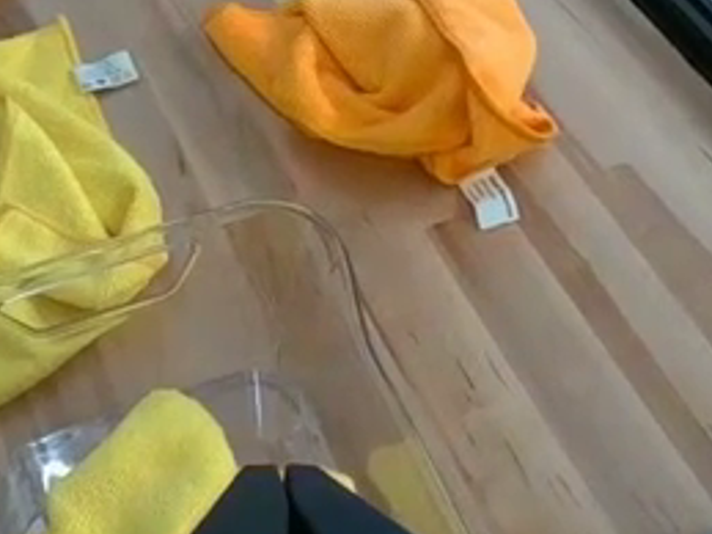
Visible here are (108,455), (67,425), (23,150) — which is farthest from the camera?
(23,150)

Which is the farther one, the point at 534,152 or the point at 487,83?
the point at 534,152

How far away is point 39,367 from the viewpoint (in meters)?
0.379

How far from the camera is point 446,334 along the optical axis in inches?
16.69

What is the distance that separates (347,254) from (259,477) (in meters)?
0.346

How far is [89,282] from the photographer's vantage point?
1.265 feet

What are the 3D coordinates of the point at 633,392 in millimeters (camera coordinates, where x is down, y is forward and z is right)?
(56, 416, 120)

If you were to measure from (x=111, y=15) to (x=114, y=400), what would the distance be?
25.1 centimetres

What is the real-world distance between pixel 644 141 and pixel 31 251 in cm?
31.9

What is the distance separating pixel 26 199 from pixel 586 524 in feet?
0.928

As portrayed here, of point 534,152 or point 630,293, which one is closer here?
point 630,293

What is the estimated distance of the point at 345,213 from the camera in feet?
1.501

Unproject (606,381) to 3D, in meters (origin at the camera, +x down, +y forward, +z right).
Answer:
(0.052, 0.418, 0.109)

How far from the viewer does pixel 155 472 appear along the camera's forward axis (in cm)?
30.8

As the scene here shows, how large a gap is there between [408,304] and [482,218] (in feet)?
0.207

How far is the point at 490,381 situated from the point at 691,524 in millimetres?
99

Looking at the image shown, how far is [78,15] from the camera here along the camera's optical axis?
1.709 feet

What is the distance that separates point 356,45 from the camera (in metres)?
0.459

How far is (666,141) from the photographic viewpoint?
502 mm

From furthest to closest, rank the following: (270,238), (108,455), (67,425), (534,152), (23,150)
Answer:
(534,152) > (270,238) > (23,150) > (67,425) > (108,455)

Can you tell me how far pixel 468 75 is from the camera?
42.7cm

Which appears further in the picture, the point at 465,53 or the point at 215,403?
the point at 465,53

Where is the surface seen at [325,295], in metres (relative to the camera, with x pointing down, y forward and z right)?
(0.014, 0.429, -0.016)
